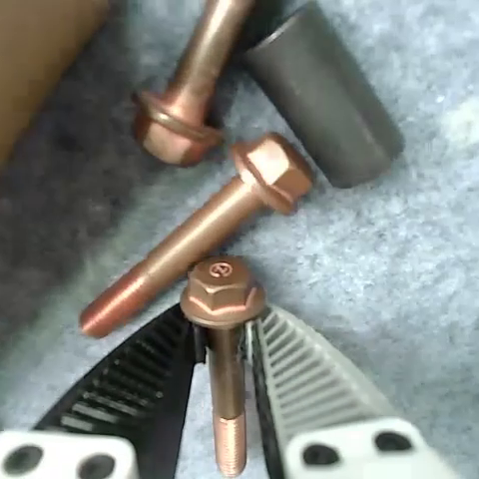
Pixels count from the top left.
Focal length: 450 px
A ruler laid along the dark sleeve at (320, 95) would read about 0.04 m.
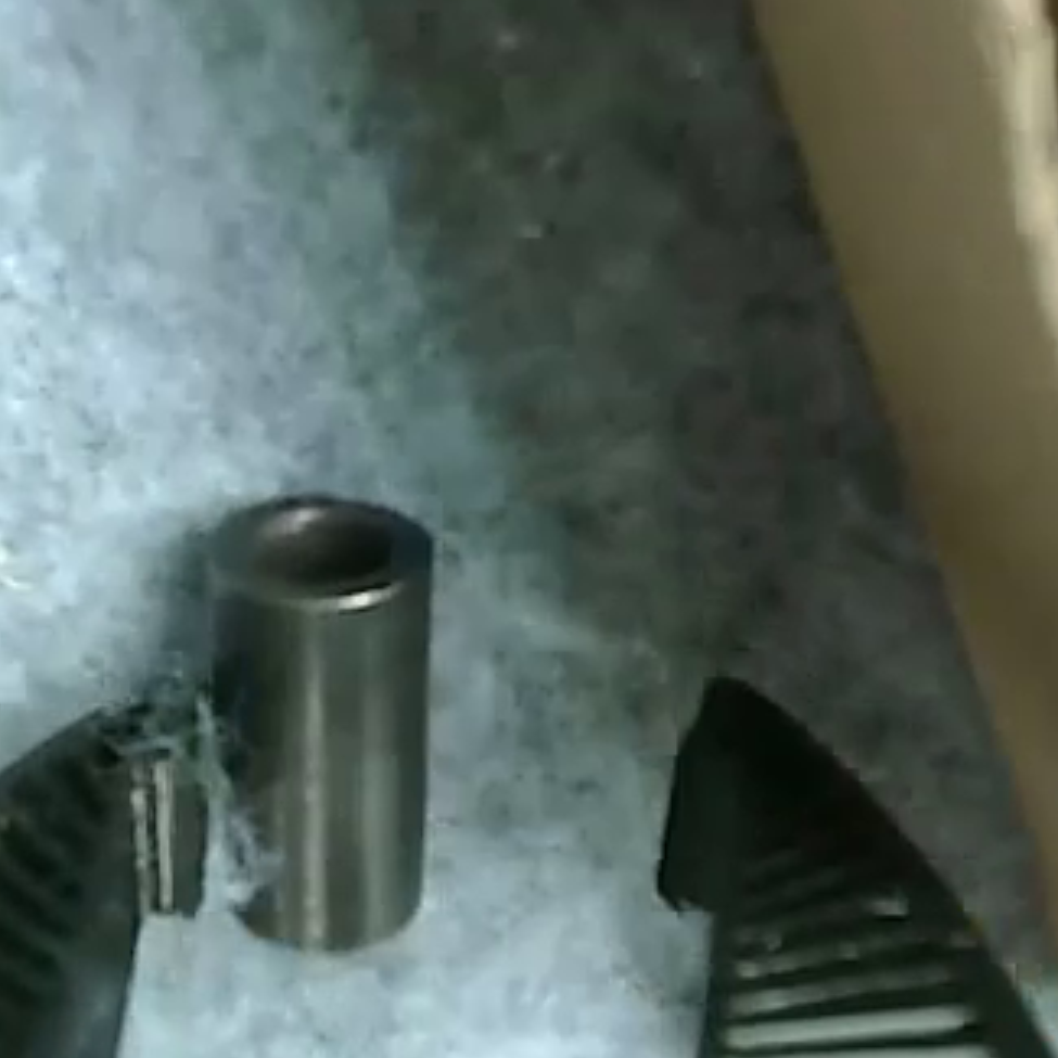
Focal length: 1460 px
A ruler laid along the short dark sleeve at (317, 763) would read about 0.04 m.
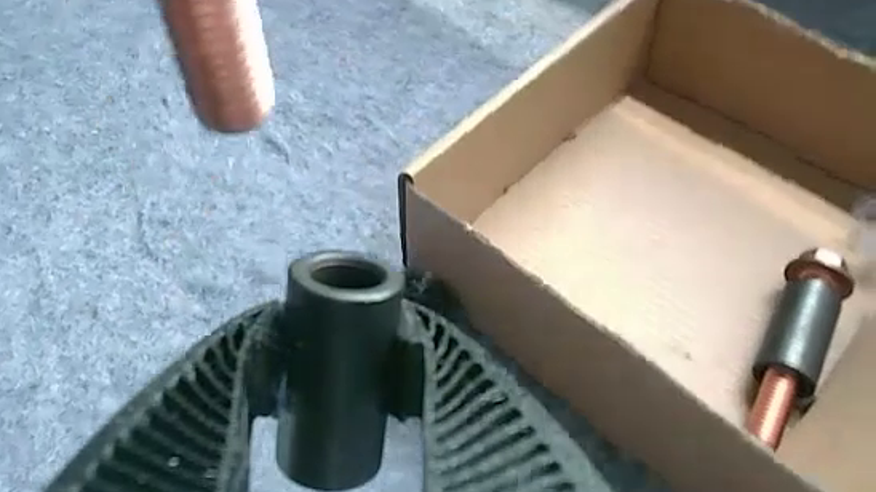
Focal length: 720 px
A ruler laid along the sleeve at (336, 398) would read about 0.04 m.
